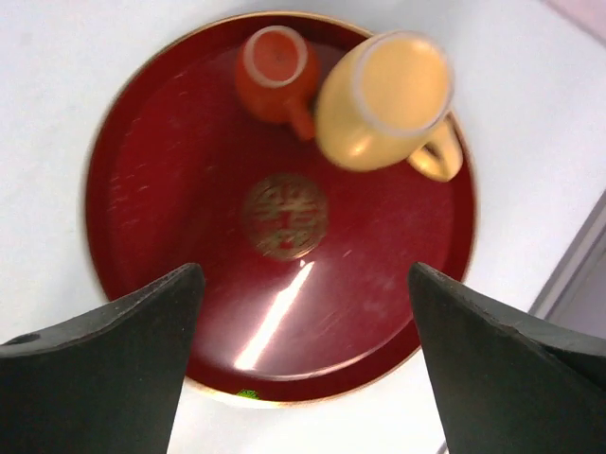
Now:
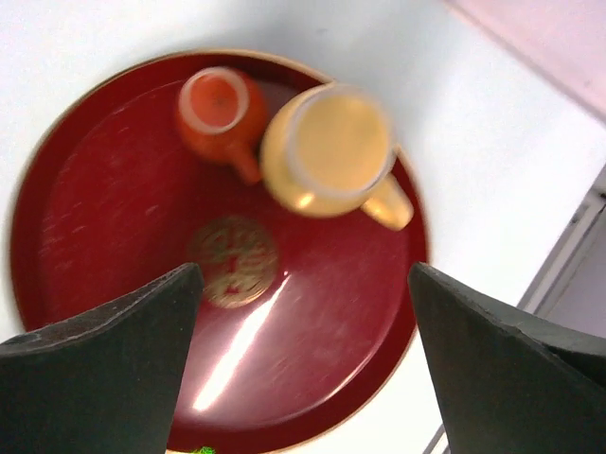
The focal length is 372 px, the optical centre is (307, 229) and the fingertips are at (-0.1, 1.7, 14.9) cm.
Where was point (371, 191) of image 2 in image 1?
[431, 130]
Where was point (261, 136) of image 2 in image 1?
[317, 92]
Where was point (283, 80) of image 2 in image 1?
[331, 42]
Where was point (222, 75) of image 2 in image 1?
[282, 30]
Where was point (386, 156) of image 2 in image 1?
[446, 95]
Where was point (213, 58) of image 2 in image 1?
[270, 19]
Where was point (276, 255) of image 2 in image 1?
[326, 211]
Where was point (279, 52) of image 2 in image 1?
[328, 14]
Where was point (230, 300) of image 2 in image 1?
[284, 254]
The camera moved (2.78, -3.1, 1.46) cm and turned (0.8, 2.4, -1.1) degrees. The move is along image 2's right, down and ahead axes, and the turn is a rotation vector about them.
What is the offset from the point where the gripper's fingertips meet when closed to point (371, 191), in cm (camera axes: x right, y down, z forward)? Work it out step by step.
Match in image 1: (431, 130)
Lens distortion: small
With the camera's turn undone = (431, 130) rotated by (-0.8, -2.4, 1.1) degrees = (415, 139)
Parallax in y = 139 - 191 = -52 px
Pixels from centre = 139 - 229 = -90 px
Depth = (focal length × move down - pixels from centre × move ahead) / parallax = (372 × (-3.1) - (-90) × 1.46) / (-52) = (-1153.2 - (-131.4)) / (-52) = -1021.8 / (-52) = 19.6 cm
Right of the camera = (x - centre x) × depth / focal length = (371 - 307) × 19.6 / 372 = 3.4 cm
Down from the camera = (y - centre y) × depth / focal length = (191 - 229) × 19.6 / 372 = -2.0 cm
Offset = (right, down, depth) - fingertips = (3.4, -2.0, 19.6) - (-0.1, 1.7, 14.9) = (3.5, -3.7, 4.7) cm
Between the fingers? no
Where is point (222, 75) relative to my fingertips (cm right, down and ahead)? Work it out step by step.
Match in image 1: (282, 30)
Lens distortion: small
With the camera's turn undone = (282, 30) rotated by (-0.8, -2.4, 1.1) degrees = (270, 35)
Parallax in x = 270 - 222 = 48 px
Pixels from centre = 270 - 307 = -37 px
Depth = (focal length × move right - pixels from centre × move ahead) / parallax = (372 × 2.78 - (-37) × 1.46) / 48 = (1034.16 - (-54.02)) / 48 = 1088.18 / 48 = 22.7 cm
Right of the camera = (x - centre x) × depth / focal length = (222 - 307) × 22.7 / 372 = -5.2 cm
Down from the camera = (y - centre y) × depth / focal length = (75 - 229) × 22.7 / 372 = -9.4 cm
Offset = (right, down, depth) - fingertips = (-5.2, -9.4, 22.7) - (-0.1, 1.7, 14.9) = (-5.1, -11.1, 7.8) cm
Between the fingers? no
